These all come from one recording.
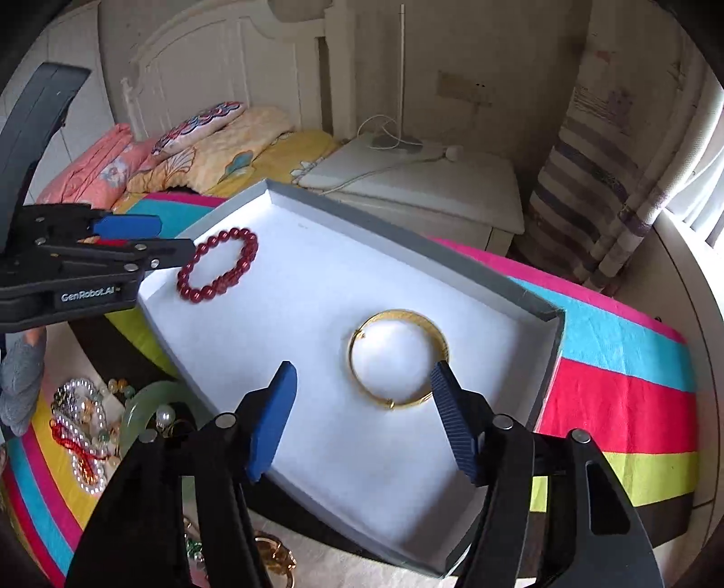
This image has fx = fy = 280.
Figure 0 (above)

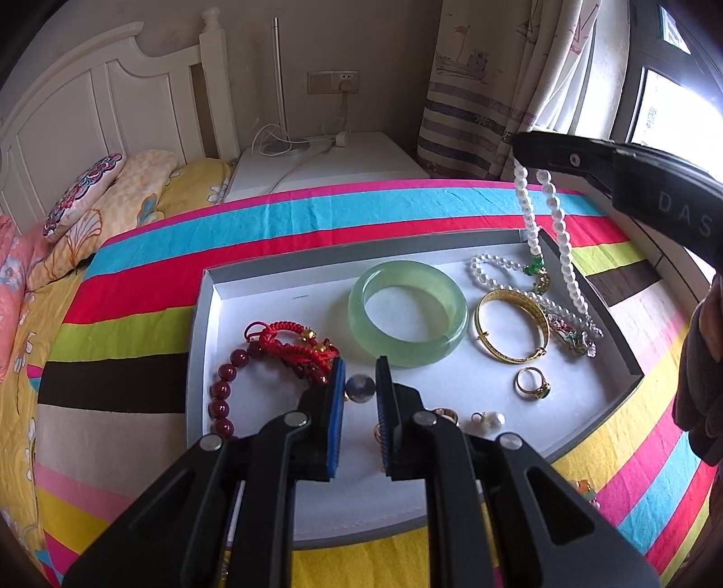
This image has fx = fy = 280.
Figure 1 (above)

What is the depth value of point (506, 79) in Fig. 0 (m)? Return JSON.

{"result_m": 0.535}

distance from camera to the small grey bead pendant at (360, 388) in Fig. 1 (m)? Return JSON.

{"result_m": 0.116}

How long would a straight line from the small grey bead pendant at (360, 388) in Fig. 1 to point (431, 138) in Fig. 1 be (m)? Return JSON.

{"result_m": 0.767}

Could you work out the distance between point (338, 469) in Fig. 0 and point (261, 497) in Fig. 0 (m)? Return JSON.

{"result_m": 0.046}

